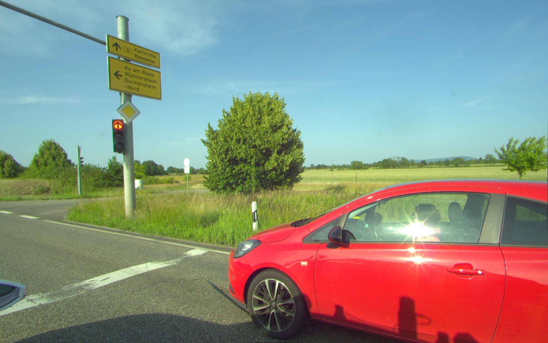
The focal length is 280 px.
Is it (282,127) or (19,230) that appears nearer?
(19,230)

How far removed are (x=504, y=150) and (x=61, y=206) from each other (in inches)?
1166

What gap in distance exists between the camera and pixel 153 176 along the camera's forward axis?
68.8m

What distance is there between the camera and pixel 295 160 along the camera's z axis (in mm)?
18245

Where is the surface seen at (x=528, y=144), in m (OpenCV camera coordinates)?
(18.46, -2.26, 20.36)

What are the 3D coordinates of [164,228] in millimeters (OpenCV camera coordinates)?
(-3111, 1419, 7957)

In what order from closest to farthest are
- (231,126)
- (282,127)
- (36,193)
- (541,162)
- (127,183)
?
1. (231,126)
2. (282,127)
3. (541,162)
4. (36,193)
5. (127,183)

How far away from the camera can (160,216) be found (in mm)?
9388

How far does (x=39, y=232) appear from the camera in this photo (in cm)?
797

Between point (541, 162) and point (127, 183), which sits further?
point (127, 183)

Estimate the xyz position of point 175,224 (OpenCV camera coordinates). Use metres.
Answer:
(-3.03, 1.40, 8.55)

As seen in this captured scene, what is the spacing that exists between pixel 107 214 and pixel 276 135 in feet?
33.5

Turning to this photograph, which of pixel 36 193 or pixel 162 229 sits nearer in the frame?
pixel 162 229

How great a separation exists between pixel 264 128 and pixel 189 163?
6988 millimetres

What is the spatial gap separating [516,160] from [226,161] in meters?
21.2

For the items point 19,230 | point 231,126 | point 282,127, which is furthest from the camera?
point 282,127

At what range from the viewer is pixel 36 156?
38.5 meters

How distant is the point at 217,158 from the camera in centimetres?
1719

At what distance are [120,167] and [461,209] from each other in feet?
111

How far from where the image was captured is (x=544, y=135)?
1995 centimetres

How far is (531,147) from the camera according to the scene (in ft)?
65.9

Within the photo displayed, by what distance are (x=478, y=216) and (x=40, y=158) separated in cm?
4851

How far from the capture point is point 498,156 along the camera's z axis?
2183 centimetres
